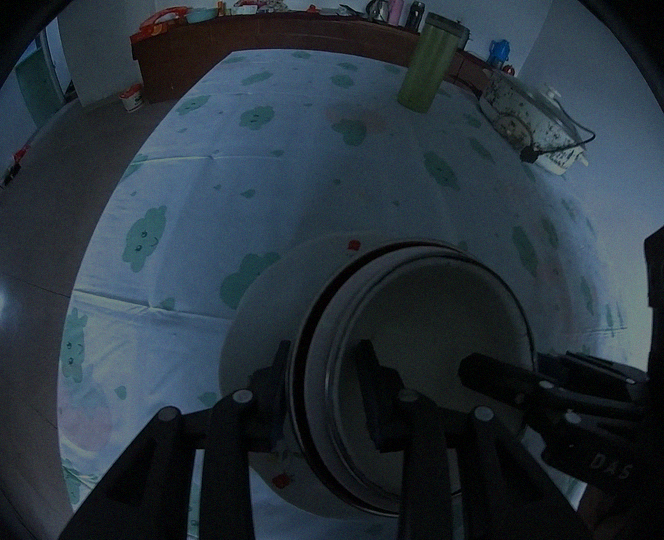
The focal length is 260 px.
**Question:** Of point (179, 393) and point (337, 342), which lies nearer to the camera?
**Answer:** point (337, 342)

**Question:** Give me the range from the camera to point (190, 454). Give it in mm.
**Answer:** approximately 61 millimeters

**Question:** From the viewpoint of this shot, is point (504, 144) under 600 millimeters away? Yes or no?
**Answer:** yes

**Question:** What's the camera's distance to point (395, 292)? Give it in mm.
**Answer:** approximately 107 millimeters

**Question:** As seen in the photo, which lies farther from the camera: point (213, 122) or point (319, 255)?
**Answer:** point (213, 122)

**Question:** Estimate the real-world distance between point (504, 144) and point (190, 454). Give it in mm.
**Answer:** approximately 596 millimeters

